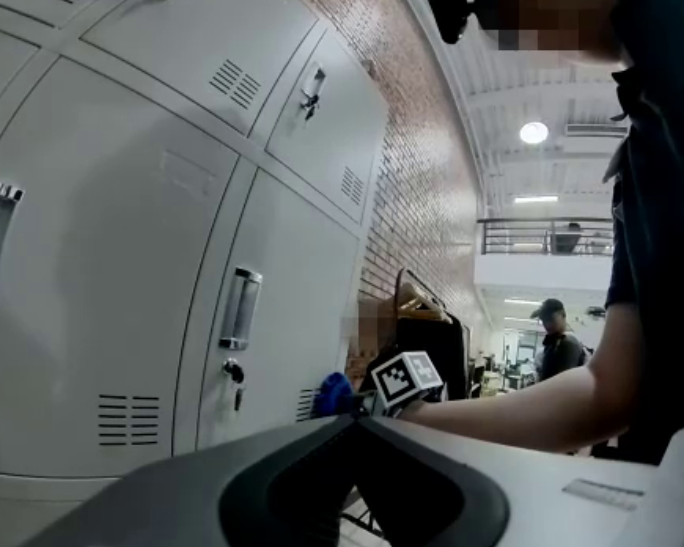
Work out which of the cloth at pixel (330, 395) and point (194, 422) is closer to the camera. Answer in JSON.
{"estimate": "point (194, 422)"}

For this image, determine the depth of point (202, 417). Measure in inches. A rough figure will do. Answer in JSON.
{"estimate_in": 10}

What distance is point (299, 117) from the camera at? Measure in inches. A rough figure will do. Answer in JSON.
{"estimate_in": 15}

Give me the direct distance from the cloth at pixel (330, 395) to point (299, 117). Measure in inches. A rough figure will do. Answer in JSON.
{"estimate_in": 20}

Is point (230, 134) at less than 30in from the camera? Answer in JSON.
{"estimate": true}

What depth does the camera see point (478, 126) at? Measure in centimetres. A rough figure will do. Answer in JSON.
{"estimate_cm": 376}

